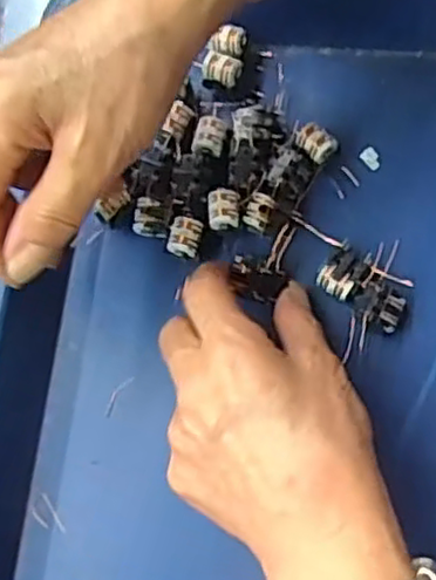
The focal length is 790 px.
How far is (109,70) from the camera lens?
0.270 metres

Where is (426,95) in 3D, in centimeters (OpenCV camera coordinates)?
(10.4, -9.7, 38.7)

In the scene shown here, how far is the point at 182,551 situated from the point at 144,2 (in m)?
0.227

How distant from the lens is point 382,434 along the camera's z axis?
345mm

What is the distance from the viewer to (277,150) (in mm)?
371

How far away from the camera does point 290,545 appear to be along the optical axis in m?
0.266

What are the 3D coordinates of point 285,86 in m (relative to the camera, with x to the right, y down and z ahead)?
(0.035, -0.103, 0.399)

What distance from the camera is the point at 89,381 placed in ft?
1.240

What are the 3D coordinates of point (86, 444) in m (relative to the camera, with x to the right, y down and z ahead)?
(-0.060, 0.071, 0.367)

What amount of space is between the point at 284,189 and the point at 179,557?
174mm

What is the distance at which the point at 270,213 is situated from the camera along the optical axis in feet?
1.203

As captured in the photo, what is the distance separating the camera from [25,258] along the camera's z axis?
0.303 metres

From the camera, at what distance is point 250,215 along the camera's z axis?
36.7cm

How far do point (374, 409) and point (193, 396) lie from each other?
9.7 centimetres

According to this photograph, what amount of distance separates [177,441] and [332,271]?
10.9cm

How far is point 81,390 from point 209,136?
0.438 ft

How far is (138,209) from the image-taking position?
14.91 inches
